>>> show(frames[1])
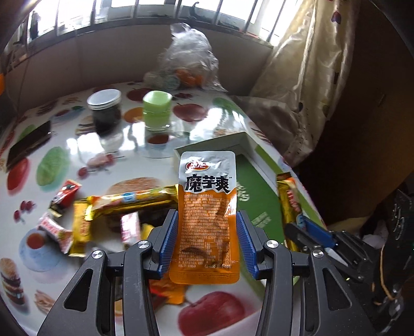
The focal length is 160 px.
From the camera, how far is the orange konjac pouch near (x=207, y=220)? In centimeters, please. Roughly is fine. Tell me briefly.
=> The orange konjac pouch near (x=207, y=220) sits about 12 centimetres away.
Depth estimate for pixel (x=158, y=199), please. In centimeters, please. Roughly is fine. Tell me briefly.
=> Roughly 19 centimetres from the viewpoint.
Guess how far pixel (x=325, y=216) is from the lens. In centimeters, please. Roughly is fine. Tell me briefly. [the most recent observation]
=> 72 centimetres.
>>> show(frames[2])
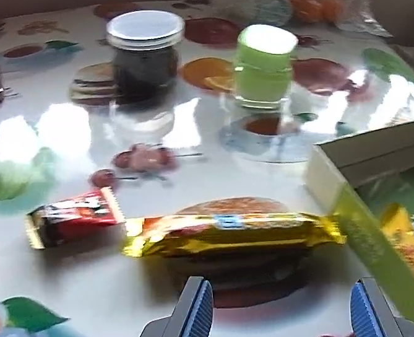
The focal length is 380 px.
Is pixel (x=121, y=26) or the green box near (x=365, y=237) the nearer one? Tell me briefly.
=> The green box near (x=365, y=237) sits closer.
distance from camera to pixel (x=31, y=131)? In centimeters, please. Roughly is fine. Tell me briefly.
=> 31 centimetres from the camera.
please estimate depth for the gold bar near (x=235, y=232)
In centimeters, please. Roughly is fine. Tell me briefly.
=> Around 22 centimetres.
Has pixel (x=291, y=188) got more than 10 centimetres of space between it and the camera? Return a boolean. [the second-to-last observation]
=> true
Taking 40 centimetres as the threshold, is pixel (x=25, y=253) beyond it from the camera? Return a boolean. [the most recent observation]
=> false
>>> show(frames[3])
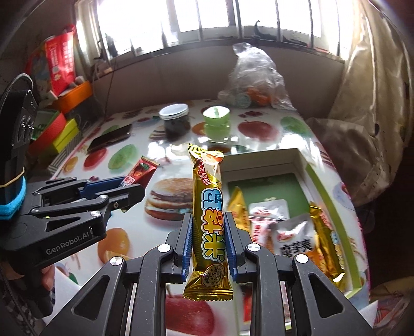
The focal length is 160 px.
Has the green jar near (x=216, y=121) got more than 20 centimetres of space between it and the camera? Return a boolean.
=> true
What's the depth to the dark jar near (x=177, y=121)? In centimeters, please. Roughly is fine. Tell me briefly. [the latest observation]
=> Estimated at 35 centimetres.
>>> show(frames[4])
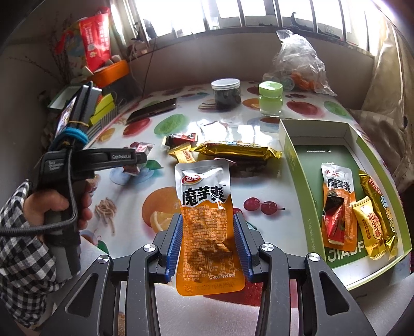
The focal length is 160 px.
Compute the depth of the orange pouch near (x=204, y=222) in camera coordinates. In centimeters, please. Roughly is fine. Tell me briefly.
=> Close to 12 centimetres.
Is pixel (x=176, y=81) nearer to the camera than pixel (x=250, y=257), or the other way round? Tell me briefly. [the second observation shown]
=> Pixel (x=250, y=257) is nearer the lens.
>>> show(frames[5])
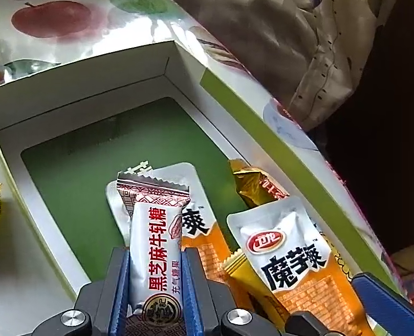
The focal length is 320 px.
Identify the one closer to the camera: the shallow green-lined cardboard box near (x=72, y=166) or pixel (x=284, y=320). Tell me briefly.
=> Pixel (x=284, y=320) sits closer.
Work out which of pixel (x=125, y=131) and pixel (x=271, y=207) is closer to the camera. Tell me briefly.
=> Pixel (x=271, y=207) is in front.
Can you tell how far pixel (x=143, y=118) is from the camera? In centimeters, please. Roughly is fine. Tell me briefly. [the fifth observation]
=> Roughly 21 centimetres from the viewpoint.
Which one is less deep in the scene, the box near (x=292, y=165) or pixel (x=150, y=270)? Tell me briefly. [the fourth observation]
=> Looks like pixel (x=150, y=270).
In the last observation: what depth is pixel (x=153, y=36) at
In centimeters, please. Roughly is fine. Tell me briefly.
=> I'd estimate 28 centimetres.
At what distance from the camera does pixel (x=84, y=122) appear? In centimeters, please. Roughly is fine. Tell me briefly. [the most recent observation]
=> About 19 centimetres.
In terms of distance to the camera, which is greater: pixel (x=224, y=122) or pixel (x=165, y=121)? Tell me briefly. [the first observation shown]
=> It's pixel (x=224, y=122).
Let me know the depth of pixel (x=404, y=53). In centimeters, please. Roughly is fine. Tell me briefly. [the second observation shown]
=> Estimated at 64 centimetres.
